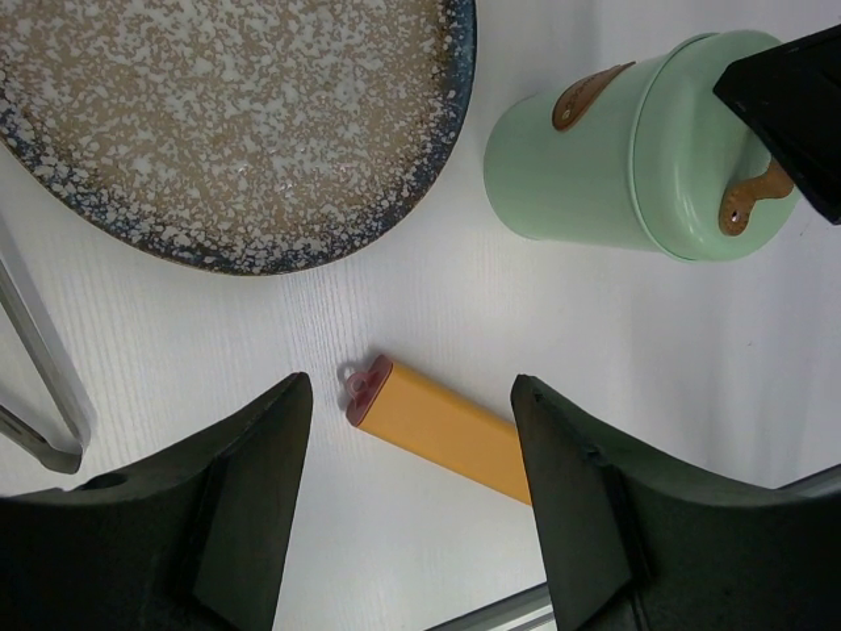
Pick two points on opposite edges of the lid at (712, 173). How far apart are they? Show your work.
Actual span: about 10.0 cm
Opposite edges: (697, 41), (722, 259)
Span in the image = sqrt((722 - 697)^2 + (259 - 41)^2) = 219 px
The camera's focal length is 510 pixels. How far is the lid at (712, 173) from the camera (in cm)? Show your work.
Distance from the camera = focal length * actual span / span in the image = 510 * 10.0 / 219 = 23.3 cm
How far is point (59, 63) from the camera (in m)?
0.26
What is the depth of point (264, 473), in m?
0.10
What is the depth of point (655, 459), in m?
0.09
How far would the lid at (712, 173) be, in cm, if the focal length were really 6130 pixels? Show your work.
Distance from the camera = focal length * actual span / span in the image = 6130 * 10.0 / 219 = 279.9 cm
